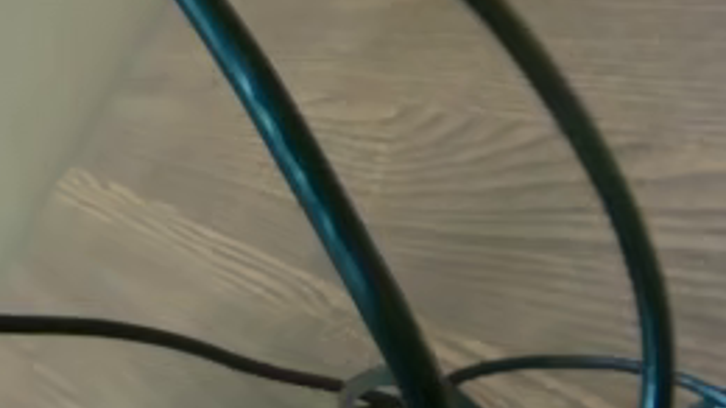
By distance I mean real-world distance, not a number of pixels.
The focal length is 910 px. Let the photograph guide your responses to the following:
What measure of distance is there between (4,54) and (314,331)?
1.815 feet

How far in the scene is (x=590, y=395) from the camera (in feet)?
1.316

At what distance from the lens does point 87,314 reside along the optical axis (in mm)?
734

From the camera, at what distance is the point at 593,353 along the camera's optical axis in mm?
410

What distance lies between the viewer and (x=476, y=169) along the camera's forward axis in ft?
1.697

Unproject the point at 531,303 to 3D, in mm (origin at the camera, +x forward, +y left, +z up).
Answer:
(445, -76, -46)

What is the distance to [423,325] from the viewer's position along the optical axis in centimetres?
48.2

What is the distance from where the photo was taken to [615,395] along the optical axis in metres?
0.394

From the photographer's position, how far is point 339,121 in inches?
24.90

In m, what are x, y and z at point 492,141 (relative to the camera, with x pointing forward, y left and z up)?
(0.521, -0.069, 0.035)

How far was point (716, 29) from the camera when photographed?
1.508 ft

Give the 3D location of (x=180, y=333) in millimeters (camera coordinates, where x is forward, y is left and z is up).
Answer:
(629, 129, -91)

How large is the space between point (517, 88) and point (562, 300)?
0.144 meters

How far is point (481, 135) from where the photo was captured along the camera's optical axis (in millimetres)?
529
